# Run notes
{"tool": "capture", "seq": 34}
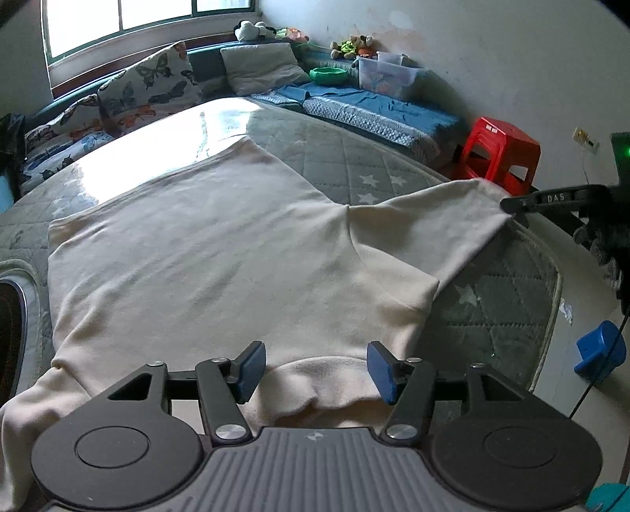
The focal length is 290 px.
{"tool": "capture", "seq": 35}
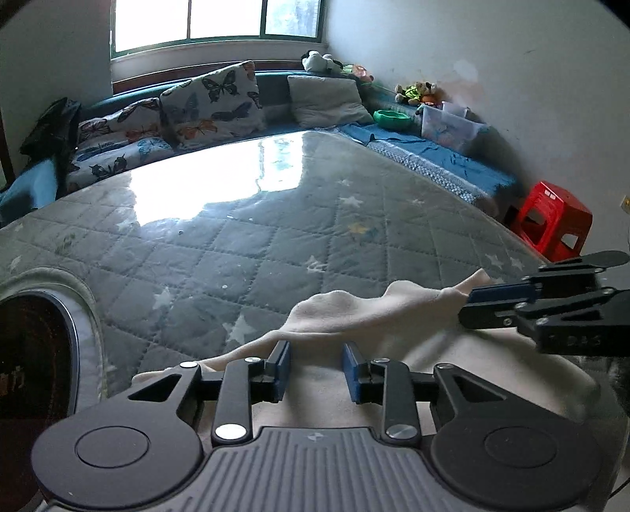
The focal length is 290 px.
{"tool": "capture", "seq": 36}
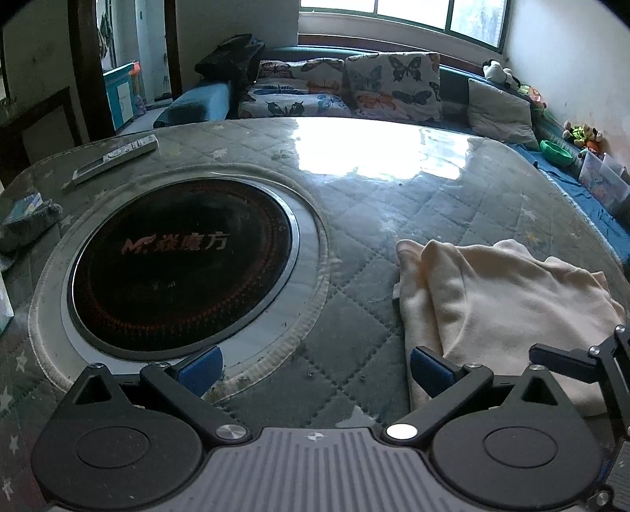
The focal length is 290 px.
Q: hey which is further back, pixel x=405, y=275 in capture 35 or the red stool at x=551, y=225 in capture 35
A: The red stool at x=551, y=225 in capture 35
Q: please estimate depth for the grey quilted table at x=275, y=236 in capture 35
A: 274 mm
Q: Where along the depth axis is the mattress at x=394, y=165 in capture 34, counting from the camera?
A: 352 mm
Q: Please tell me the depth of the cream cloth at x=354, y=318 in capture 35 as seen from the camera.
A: 167 mm
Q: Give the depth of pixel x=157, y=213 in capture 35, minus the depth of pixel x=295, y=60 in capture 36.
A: -1080 mm
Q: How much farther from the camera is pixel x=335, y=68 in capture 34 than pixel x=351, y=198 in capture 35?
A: 1392 mm
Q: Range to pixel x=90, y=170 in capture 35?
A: 995 mm
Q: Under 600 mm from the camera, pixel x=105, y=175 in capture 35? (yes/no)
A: No
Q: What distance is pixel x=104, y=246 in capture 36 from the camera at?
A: 244 mm
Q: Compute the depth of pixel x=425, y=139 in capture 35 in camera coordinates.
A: 1712 mm
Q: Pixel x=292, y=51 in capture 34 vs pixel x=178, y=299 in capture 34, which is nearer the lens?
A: Pixel x=178, y=299 in capture 34
